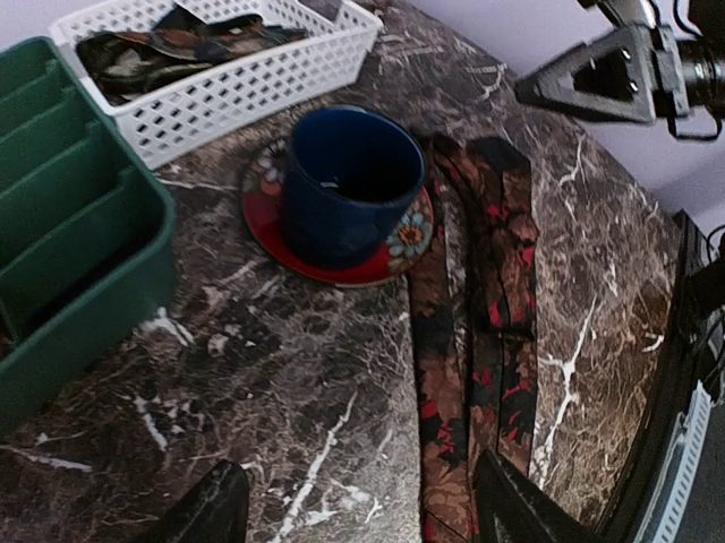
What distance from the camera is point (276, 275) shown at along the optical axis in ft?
0.922

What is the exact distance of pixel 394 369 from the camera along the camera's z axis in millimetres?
269

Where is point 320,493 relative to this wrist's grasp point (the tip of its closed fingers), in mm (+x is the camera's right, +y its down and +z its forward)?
(-23, 85, 125)

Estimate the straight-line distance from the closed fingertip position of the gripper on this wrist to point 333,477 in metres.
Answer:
0.153

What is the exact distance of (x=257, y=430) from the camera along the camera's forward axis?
228mm

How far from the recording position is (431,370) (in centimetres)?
27.1

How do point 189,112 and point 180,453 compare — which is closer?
point 180,453

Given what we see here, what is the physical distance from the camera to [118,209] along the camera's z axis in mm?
215

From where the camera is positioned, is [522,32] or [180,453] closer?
[180,453]

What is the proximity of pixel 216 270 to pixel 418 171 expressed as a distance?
0.157 meters

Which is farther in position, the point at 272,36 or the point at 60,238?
the point at 272,36

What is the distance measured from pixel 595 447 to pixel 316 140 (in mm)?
342

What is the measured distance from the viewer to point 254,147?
33.4 centimetres

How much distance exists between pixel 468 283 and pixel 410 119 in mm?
203

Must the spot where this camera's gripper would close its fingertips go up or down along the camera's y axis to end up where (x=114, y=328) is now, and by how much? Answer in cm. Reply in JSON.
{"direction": "up", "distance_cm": 2.0}

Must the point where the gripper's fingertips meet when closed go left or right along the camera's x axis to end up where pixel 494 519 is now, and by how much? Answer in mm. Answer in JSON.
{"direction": "right", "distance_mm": 30}

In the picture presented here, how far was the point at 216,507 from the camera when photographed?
0.067 metres

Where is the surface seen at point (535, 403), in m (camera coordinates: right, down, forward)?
(0.146, 0.104, 0.276)

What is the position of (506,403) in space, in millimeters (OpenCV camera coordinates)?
(118, 100, 271)

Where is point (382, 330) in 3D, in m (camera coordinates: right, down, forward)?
(0.022, 0.042, 0.281)

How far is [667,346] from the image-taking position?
1.156 feet

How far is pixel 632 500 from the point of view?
0.254 meters

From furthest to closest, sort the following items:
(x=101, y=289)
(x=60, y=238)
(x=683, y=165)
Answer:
1. (x=683, y=165)
2. (x=60, y=238)
3. (x=101, y=289)

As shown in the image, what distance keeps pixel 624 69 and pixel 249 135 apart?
1.023ft

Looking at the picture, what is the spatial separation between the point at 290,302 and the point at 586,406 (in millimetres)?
271

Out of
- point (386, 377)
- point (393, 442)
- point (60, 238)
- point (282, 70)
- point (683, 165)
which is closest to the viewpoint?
point (60, 238)

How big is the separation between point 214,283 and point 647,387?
429 mm
